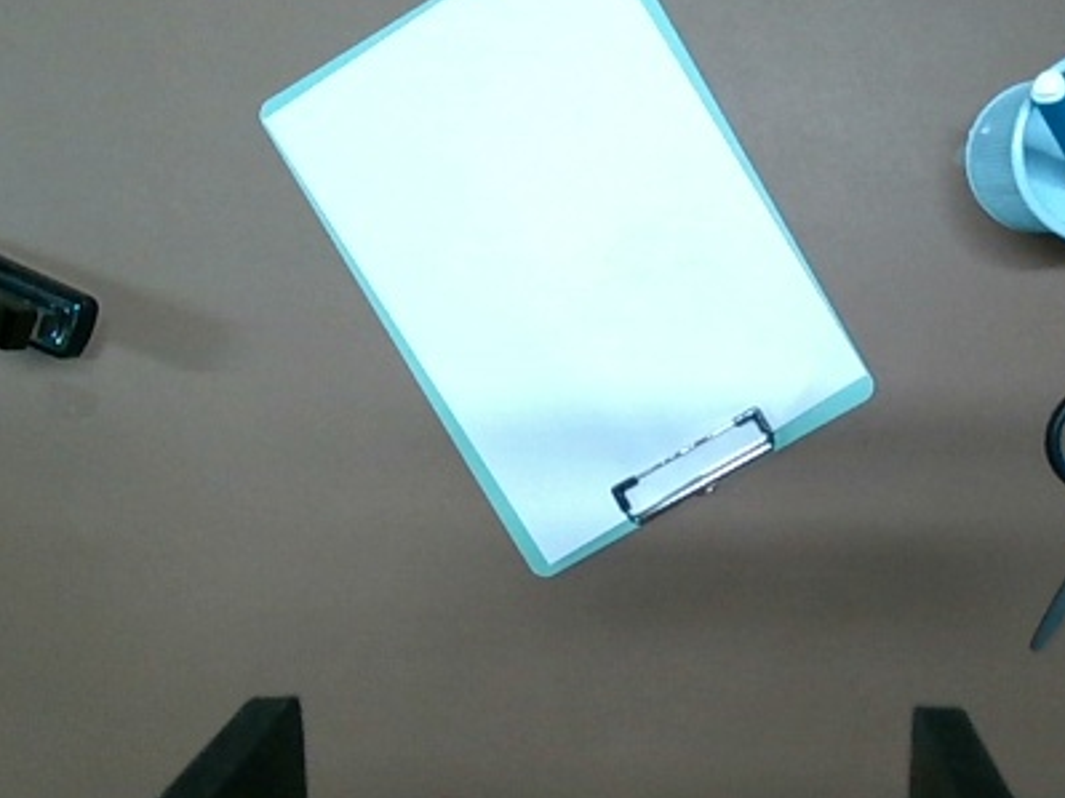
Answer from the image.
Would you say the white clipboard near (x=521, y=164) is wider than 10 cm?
Yes.
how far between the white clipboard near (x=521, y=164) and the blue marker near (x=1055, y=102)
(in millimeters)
277 mm.
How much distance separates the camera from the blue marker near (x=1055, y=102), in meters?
0.455 m.
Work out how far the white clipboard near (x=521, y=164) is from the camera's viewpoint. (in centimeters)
56.8 cm.
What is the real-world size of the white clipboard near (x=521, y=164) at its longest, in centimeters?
30.8 cm.
